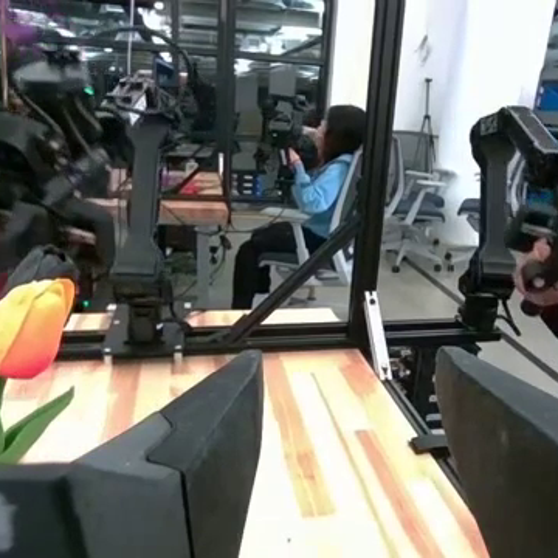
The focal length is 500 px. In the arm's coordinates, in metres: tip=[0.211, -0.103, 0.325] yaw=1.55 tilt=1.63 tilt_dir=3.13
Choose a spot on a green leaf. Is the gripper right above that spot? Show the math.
Green leaf: pixel (24, 433)
Where the gripper would land: below the picture
Gap right in the picture ~ -0.146 m
Gap up in the picture ~ 0.123 m
Picture right, in the arm's axes = (cos(yaw), sin(yaw)) = (cos(1.55), sin(1.55)) = (0.021, 1.000)
Picture up, in the arm's axes = (-sin(yaw), cos(yaw)) = (-1.000, 0.021)
Move = gap right * picture right + gap up * picture up = -0.146 * (0.021, 1.000) + 0.123 * (-1.000, 0.021) = (-0.126, -0.143) m
Goal = tip + move = (0.211, -0.103) + (-0.126, -0.143) = (0.085, -0.246) m
Distance to move = sqrt((-0.126)**2 + (-0.143)**2) = 0.191 m
Lined up (within 0.02 m)? 0.191 >= 0.02, so no
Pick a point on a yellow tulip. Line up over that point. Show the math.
Yellow tulip: pixel (17, 330)
Where the gripper would land: below the picture
Gap right in the picture ~ -0.126 m
Gap up in the picture ~ 0.090 m
Picture right, in the arm's axes = (cos(yaw), sin(yaw)) = (cos(1.55), sin(1.55)) = (0.021, 1.000)
Picture up, in the arm's axes = (-sin(yaw), cos(yaw)) = (-1.000, 0.021)
Move = gap right * picture right + gap up * picture up = -0.126 * (0.021, 1.000) + 0.090 * (-1.000, 0.021) = (-0.093, -0.124) m
Goal = tip + move = (0.211, -0.103) + (-0.093, -0.124) = (0.118, -0.227) m
Distance to move = sqrt((-0.093)**2 + (-0.124)**2) = 0.155 m
Lined up before moving (within 0.02 m)? 0.155 >= 0.02, so no
